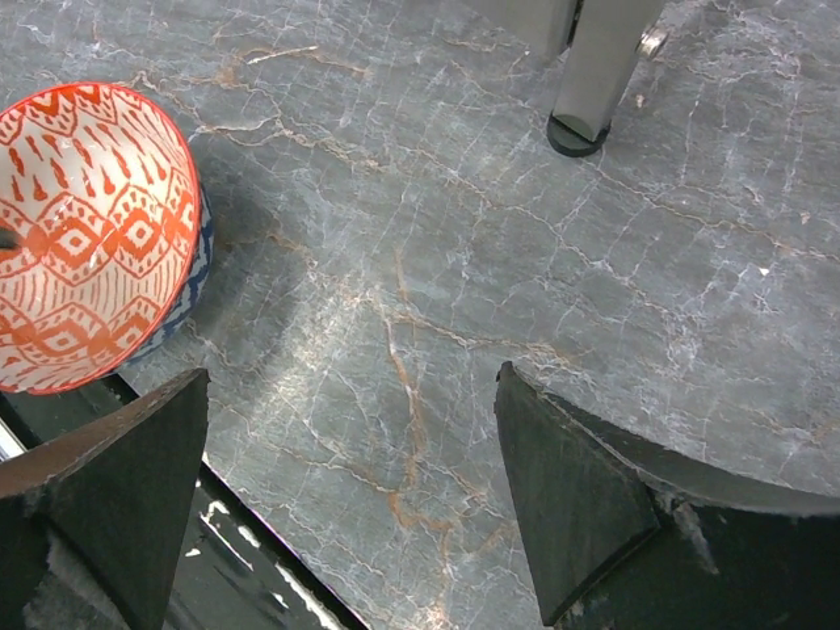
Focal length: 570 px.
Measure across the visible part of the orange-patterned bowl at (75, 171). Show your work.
Real size ≈ 11.7 cm
Edges: (17, 390), (109, 86)
Size in pixels = √((109 − 17)² + (390 − 86)²) = 318 px
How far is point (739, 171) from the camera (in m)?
0.209
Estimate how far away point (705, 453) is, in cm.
19.6
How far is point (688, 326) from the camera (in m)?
0.204
